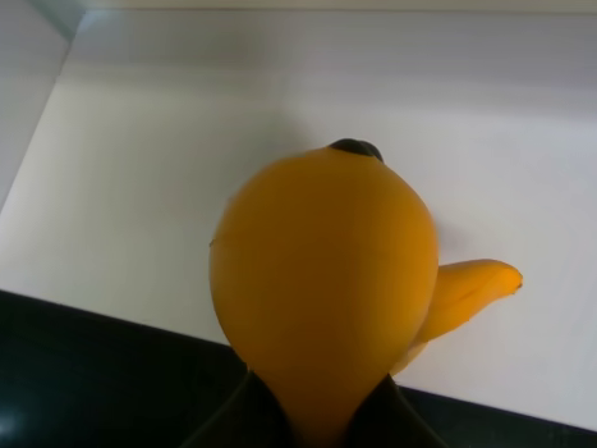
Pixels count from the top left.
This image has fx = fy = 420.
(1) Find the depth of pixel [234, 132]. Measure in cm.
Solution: 23.1 centimetres
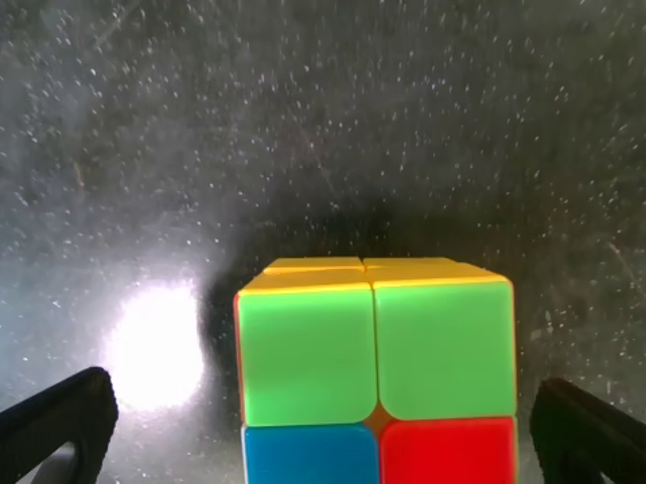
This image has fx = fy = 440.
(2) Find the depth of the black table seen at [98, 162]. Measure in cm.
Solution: 12.9 centimetres
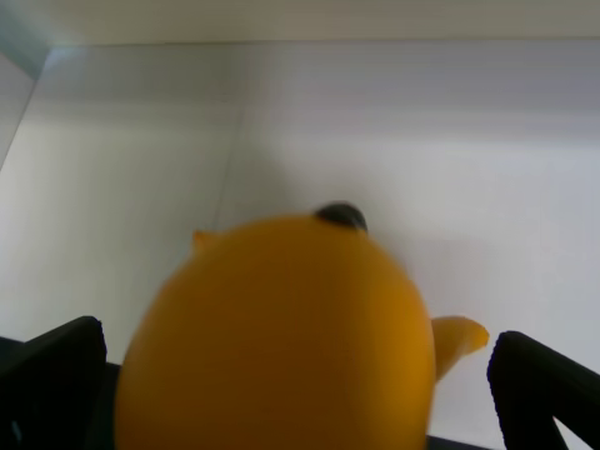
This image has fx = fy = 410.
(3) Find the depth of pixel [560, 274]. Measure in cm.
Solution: 17.4 centimetres
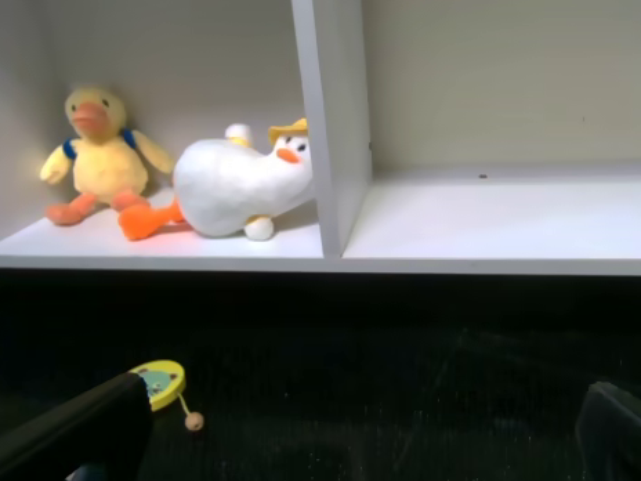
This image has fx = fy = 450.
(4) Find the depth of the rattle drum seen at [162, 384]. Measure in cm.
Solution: 34.0 centimetres
